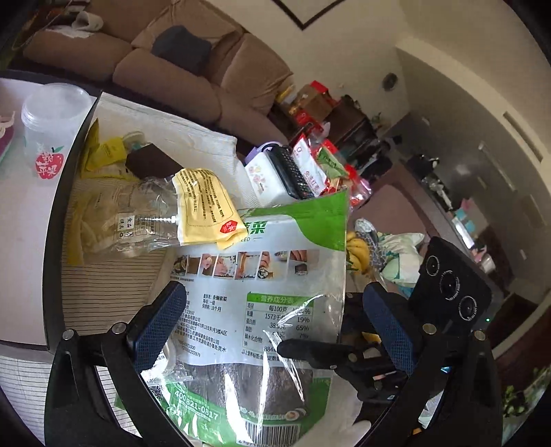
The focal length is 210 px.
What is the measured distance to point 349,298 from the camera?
0.179 metres

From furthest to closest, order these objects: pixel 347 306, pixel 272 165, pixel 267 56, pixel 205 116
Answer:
pixel 267 56 → pixel 205 116 → pixel 272 165 → pixel 347 306

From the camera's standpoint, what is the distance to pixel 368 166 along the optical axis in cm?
264.3

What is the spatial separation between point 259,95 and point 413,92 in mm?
2525

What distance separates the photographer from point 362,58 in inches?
68.16

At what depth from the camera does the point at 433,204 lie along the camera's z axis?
1476 millimetres

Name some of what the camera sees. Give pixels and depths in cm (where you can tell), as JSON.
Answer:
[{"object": "black remote control", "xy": [293, 172], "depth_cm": 52.7}, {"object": "white case", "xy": [265, 179], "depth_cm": 52.6}, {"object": "yellow sachet", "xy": [203, 203]}]

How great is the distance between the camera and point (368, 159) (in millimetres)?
2621

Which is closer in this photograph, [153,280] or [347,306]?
[347,306]

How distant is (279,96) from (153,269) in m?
1.953

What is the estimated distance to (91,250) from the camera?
18.2 cm

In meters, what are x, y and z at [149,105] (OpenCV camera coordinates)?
(-0.564, -0.534, 0.749)

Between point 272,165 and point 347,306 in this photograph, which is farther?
point 272,165

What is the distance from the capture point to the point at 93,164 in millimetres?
233

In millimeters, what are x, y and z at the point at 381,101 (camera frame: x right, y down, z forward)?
(1543, -1728, 2397)

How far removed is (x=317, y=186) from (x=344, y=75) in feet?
7.161

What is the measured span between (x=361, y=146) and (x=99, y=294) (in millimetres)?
2885

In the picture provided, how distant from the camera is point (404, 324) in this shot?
6.3cm
